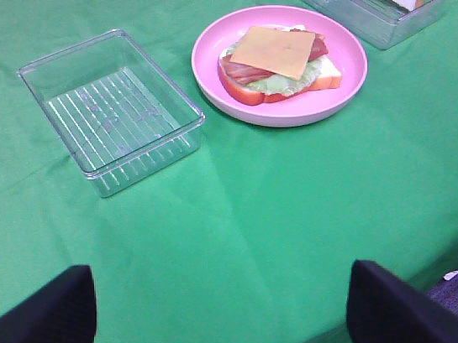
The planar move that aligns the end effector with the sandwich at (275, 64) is 71 millimetres right and 29 millimetres up.
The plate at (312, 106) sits 490 millimetres from the camera.
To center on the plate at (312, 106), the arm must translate right.
